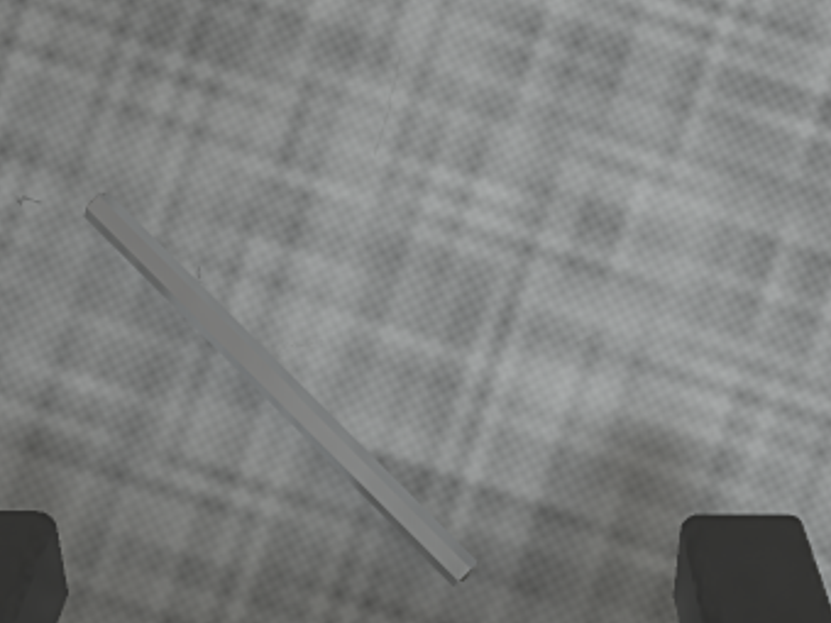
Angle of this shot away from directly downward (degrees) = 7
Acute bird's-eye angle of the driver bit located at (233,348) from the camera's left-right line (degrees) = 45
